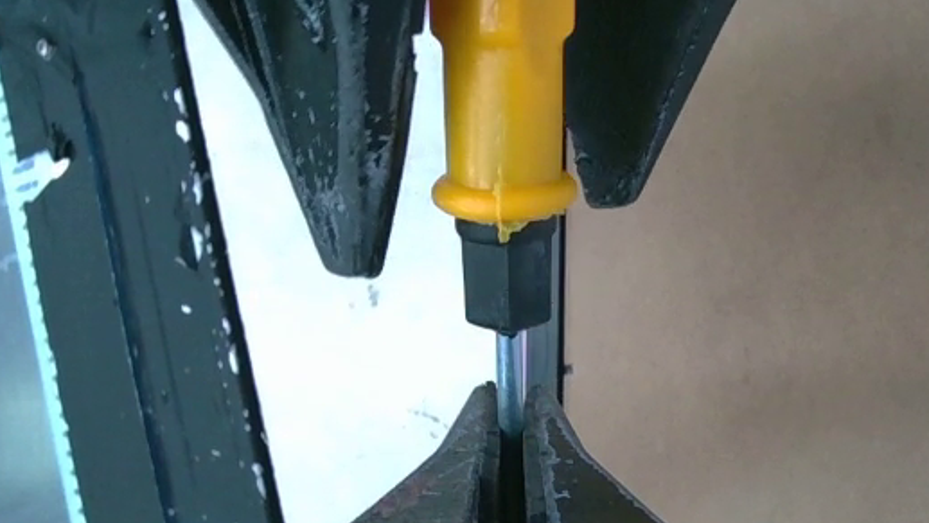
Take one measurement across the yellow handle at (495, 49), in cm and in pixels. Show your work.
Actual size: about 1.5 cm
Edges: (442, 49), (563, 49)
Size in pixels = 563 - 442 = 121 px
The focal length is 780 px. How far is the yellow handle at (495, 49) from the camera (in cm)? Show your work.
Distance = focal length * actual size / size in pixels = 780 * 1.5 / 121 = 9.7 cm
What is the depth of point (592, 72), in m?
0.127
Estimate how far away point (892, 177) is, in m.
0.310
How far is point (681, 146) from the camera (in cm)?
33.4
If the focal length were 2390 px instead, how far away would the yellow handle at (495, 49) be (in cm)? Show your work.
Distance = focal length * actual size / size in pixels = 2390 * 1.5 / 121 = 29.6 cm
